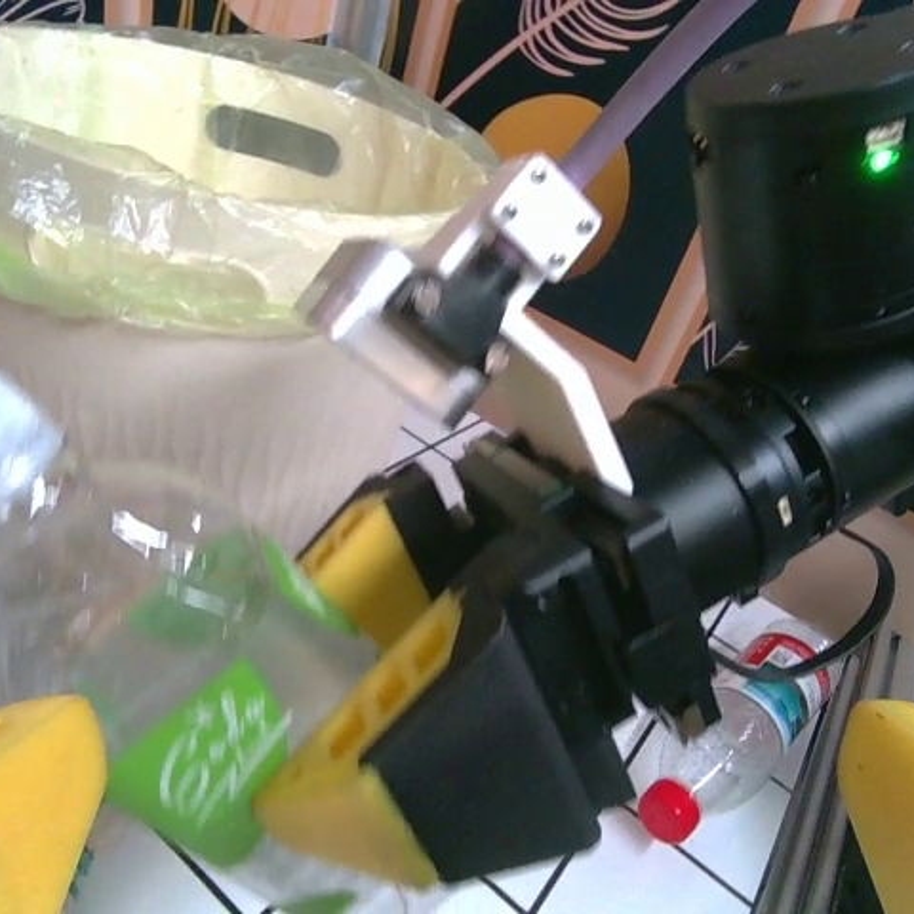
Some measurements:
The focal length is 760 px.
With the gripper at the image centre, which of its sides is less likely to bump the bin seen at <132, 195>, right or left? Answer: right
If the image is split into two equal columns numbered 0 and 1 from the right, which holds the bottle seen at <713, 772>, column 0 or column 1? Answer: column 0
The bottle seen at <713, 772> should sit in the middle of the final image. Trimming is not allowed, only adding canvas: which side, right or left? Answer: right
